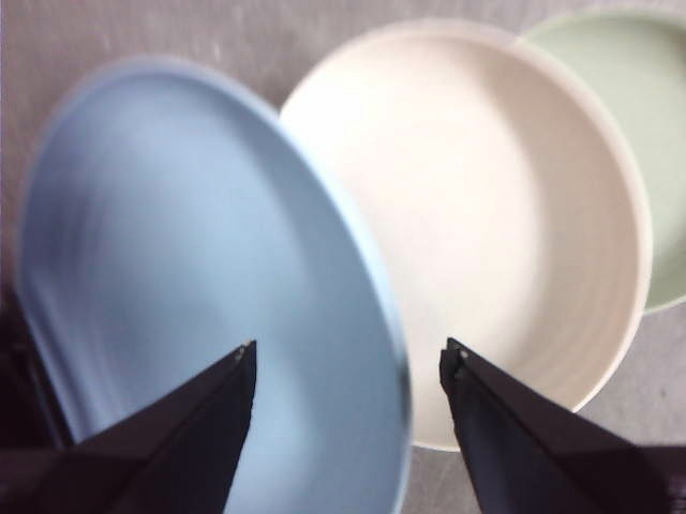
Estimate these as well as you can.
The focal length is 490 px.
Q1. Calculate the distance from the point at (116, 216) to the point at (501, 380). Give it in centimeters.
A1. 17.1cm

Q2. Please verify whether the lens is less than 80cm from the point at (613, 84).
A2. Yep

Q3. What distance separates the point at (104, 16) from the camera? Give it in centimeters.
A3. 33.8cm

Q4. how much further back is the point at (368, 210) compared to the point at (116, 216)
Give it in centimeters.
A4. 6.3cm

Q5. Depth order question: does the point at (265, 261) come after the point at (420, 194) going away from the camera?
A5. Nope

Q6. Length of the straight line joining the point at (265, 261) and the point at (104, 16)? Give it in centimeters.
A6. 27.1cm

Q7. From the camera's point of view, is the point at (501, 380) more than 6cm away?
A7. Yep

